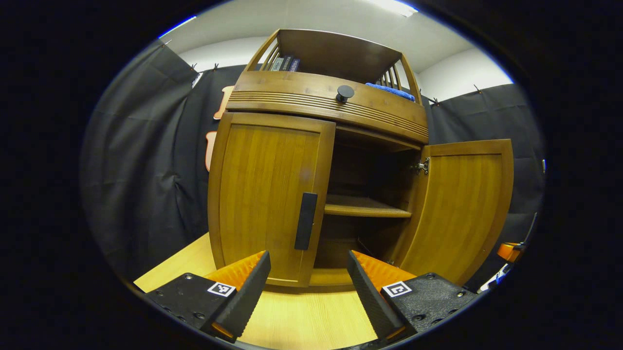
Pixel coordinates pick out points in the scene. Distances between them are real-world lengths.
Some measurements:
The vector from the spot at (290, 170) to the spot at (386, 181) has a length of 41.1 cm.
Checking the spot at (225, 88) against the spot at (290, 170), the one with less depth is the spot at (290, 170).
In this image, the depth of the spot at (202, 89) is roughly 74.6 cm.
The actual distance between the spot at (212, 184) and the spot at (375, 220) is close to 59.3 cm.
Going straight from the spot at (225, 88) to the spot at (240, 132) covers 84.7 cm.
